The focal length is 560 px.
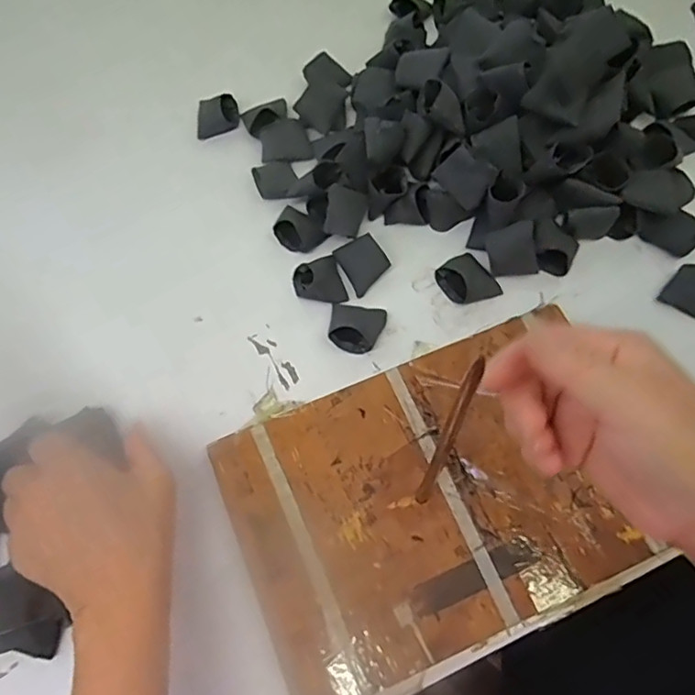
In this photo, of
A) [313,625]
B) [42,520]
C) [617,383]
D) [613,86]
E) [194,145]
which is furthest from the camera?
[194,145]

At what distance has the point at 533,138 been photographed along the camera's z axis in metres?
0.423

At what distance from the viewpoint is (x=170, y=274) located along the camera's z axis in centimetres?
44.8

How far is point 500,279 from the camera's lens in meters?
0.434

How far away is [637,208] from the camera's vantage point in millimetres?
424

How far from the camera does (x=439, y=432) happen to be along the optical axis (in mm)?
383

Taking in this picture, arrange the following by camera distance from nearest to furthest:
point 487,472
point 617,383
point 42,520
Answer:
1. point 617,383
2. point 42,520
3. point 487,472

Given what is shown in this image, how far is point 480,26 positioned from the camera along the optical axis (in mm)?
455

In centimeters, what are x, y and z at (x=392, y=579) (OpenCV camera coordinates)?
(2.8, 14.3, 34.7)

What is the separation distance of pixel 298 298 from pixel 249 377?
0.072m

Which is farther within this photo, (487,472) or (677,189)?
(677,189)

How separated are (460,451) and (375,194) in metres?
0.205

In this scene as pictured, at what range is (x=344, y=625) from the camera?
1.108ft

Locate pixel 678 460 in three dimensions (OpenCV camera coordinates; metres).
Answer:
(0.129, 0.044, 0.218)

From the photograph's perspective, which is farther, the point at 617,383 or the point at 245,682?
the point at 245,682

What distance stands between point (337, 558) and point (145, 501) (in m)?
0.122

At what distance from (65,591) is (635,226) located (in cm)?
45.3

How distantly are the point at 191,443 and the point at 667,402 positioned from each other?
0.291 m

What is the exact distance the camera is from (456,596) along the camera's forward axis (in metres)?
0.344

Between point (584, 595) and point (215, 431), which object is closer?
point (584, 595)

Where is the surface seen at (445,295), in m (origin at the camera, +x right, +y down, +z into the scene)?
(0.075, -0.040, 0.434)

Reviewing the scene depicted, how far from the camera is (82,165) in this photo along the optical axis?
19.67 inches

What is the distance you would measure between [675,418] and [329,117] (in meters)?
0.371
